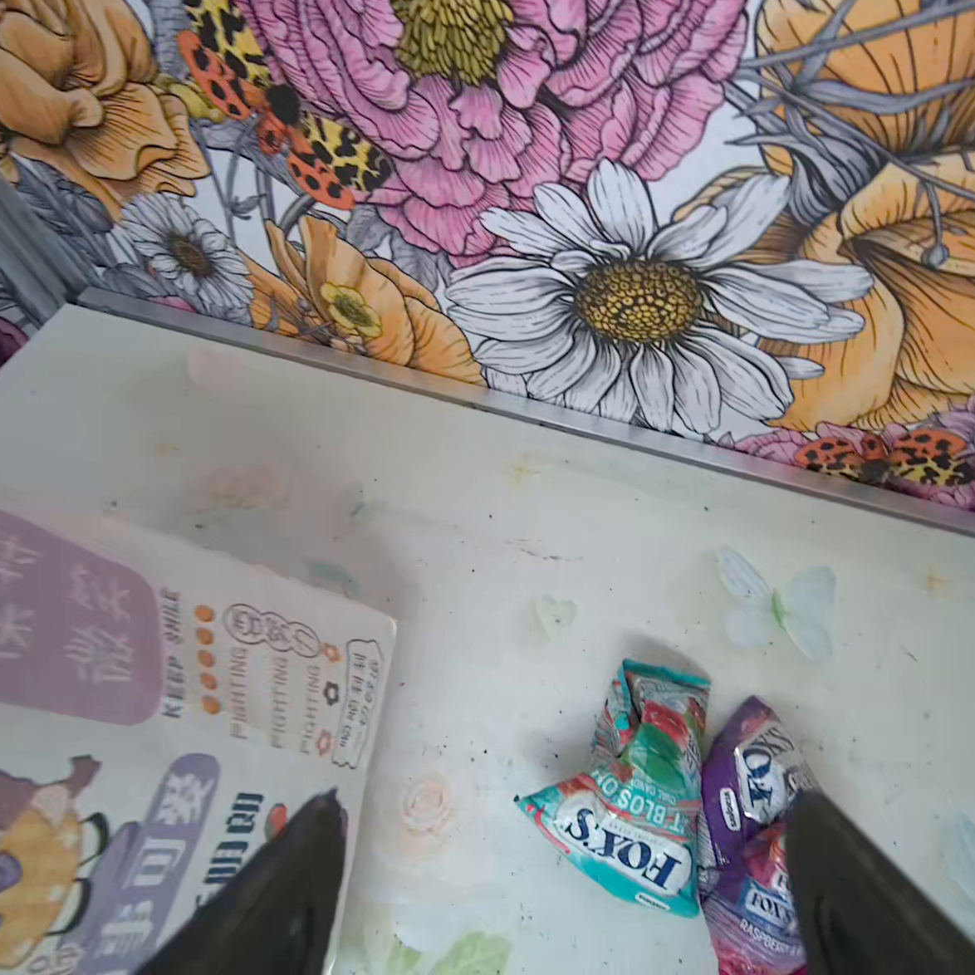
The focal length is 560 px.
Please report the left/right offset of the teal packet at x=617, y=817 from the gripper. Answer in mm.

33 millimetres right to line up with the teal packet at x=617, y=817.

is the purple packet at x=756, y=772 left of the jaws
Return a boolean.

false

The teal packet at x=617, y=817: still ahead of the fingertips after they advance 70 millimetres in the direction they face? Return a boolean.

true

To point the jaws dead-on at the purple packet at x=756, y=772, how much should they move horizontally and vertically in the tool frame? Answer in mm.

The in-plane displacement from the gripper axis to the purple packet at x=756, y=772 amounts to 125 millimetres right and 214 millimetres down.

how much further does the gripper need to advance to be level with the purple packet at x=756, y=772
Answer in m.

0.184 metres in the pointing direction.

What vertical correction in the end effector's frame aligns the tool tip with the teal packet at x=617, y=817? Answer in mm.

The gripper's vertical error to the teal packet at x=617, y=817, expressed in its own frame, is 213 millimetres down.

